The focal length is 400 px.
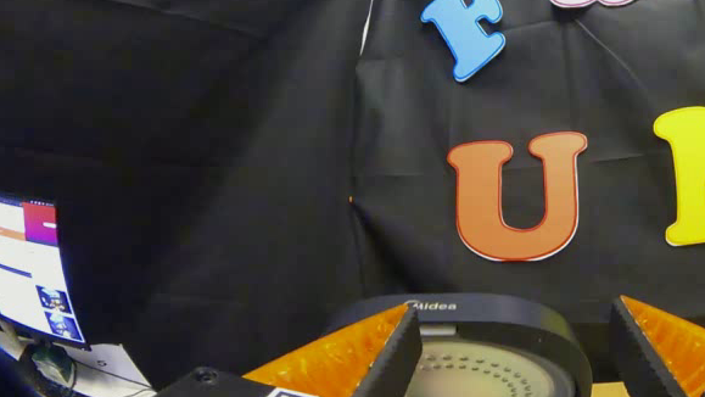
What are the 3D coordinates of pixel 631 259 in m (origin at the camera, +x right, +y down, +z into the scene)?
(0.487, 0.149, 0.562)

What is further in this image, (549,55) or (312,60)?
(312,60)

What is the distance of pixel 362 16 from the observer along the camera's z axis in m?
1.099

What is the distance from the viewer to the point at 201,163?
865mm

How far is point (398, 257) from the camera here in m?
0.944

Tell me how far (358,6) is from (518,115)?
0.677 meters

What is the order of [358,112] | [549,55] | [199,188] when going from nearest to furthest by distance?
[549,55] < [199,188] < [358,112]

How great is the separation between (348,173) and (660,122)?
78.3 cm

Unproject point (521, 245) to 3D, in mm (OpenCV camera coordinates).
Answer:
(333, 115, 723)

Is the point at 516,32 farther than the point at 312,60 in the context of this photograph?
No

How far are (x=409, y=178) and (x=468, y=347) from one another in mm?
730

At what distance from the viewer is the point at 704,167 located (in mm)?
453

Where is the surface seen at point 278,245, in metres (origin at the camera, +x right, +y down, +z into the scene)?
(-0.190, 0.131, 0.946)

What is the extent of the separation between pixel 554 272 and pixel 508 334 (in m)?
0.534

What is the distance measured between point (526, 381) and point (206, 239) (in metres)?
0.780

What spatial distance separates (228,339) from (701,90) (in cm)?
118.6

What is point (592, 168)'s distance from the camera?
62.7cm

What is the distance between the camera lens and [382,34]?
107.7cm

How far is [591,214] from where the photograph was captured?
624 millimetres

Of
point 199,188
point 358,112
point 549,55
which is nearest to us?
point 549,55

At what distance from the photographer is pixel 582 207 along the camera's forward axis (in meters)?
0.638

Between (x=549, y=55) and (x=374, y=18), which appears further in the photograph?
(x=374, y=18)

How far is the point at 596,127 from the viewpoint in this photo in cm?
62.6
